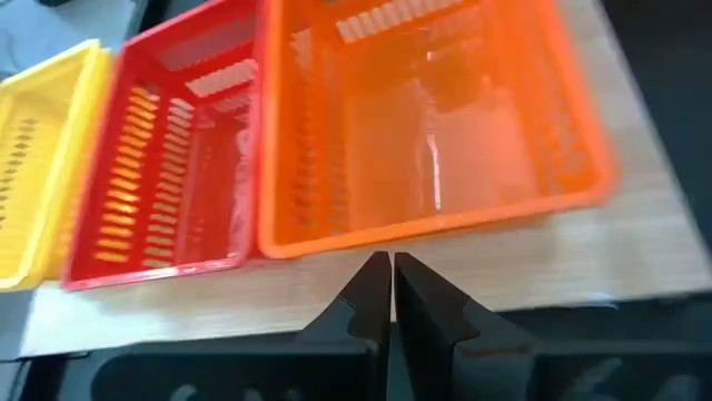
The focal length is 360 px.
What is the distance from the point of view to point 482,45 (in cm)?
18.8

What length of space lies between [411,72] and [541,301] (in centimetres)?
13.3

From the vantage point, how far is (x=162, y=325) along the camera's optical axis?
215mm

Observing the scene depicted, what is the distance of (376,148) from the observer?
0.632 feet

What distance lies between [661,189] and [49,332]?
373mm

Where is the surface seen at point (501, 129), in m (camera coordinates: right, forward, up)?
(0.067, 0.169, 0.035)

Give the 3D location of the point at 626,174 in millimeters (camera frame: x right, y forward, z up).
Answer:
(106, 141, 12)

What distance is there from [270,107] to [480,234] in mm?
106

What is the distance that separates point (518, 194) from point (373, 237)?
0.253 feet

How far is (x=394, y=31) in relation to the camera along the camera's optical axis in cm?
20.9

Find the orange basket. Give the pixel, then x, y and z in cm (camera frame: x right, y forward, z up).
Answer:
[423,123], at (3.3, 18.7, 4.2)

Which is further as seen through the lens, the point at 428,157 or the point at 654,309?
the point at 428,157

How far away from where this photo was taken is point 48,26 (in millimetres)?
2654

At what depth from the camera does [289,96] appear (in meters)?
0.17

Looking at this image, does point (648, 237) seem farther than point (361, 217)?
No

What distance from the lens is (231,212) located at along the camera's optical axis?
22.3 cm

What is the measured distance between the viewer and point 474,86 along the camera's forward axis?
182 millimetres
